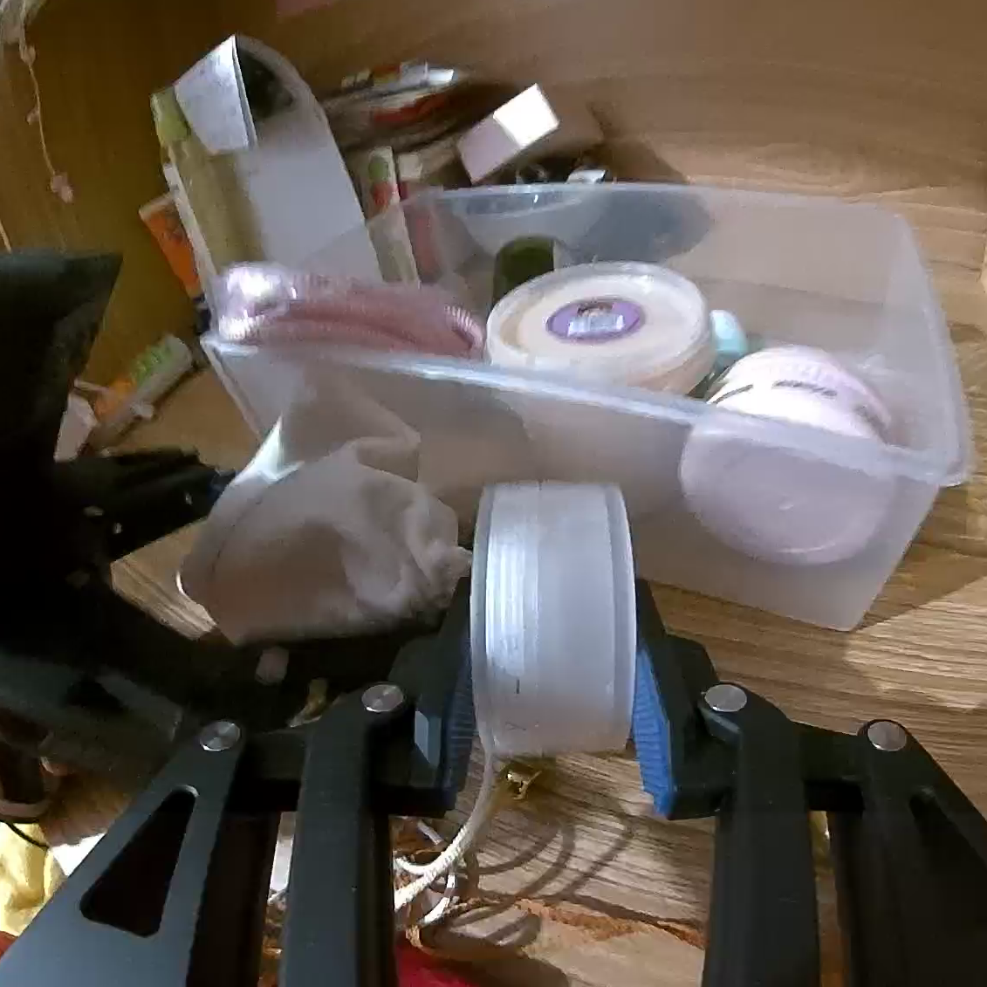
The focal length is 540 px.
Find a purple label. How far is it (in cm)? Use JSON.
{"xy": [600, 321], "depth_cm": 15.3}
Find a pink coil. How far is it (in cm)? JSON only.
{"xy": [356, 312], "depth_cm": 16.3}
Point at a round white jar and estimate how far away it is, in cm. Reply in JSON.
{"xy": [552, 618], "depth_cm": 9.7}
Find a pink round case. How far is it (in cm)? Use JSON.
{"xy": [801, 400], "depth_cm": 11.8}
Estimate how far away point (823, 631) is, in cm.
13.9
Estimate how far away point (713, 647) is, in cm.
14.4
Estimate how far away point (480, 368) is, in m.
0.13
